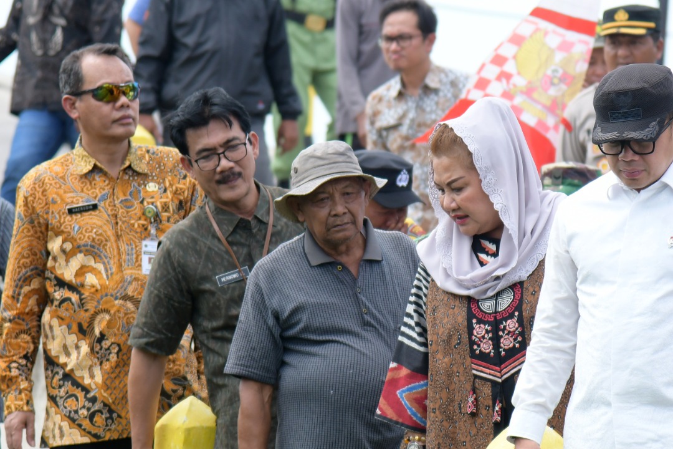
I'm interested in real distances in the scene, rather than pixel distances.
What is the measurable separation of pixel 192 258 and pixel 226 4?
7128 mm

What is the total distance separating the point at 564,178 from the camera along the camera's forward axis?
11814mm

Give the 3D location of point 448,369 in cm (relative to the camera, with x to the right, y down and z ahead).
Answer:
(30, 39, 911)

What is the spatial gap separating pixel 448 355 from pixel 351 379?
693 mm

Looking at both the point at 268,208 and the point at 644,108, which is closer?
the point at 644,108

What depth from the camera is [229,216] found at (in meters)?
10.8

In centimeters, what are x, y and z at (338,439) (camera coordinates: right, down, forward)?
(0, 62, 974)

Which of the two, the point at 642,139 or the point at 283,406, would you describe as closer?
the point at 642,139

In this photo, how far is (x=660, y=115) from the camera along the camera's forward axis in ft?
27.0

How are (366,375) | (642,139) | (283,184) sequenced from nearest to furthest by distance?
(642,139), (366,375), (283,184)

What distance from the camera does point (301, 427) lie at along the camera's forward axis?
9782 mm

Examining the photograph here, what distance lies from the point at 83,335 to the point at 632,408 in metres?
3.35

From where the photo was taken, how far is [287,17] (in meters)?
20.8

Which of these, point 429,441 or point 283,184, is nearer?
point 429,441

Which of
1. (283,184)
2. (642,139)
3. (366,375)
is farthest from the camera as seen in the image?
(283,184)

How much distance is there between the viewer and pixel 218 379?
10.6m

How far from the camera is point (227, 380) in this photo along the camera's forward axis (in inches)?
416

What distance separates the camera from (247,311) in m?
9.89

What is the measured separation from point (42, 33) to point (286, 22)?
5.02 feet

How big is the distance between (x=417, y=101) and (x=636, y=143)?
7.38 m

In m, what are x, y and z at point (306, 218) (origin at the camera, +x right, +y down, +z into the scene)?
(-0.09, -0.02, 9.97)

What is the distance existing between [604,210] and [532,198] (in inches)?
31.7

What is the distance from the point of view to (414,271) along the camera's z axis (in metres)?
10.3
